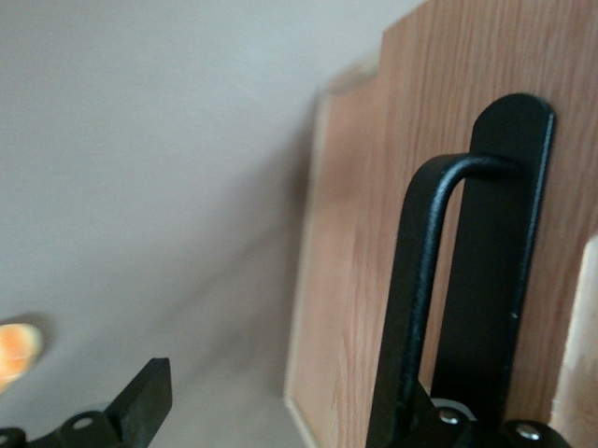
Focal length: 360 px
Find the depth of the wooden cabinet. ~15 centimeters
